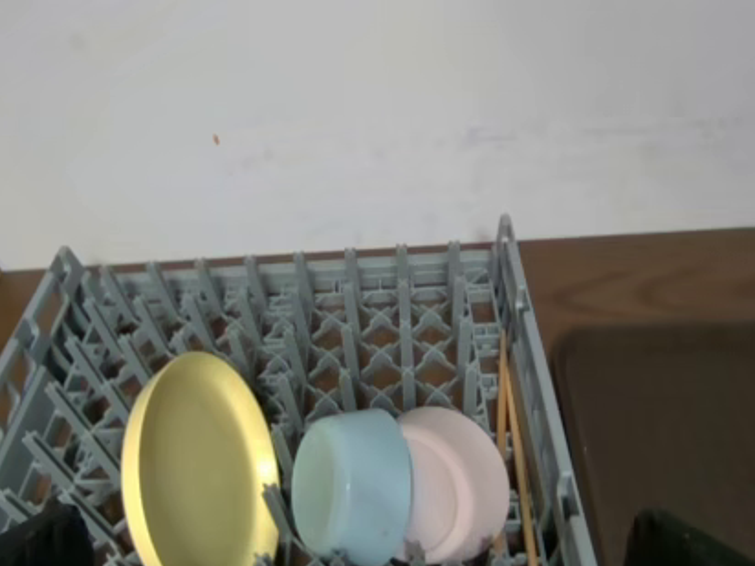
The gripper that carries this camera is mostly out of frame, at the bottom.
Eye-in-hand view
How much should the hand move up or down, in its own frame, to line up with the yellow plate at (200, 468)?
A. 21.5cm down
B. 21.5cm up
A. 21.5cm down

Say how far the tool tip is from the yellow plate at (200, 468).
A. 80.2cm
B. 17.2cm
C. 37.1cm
C. 37.1cm

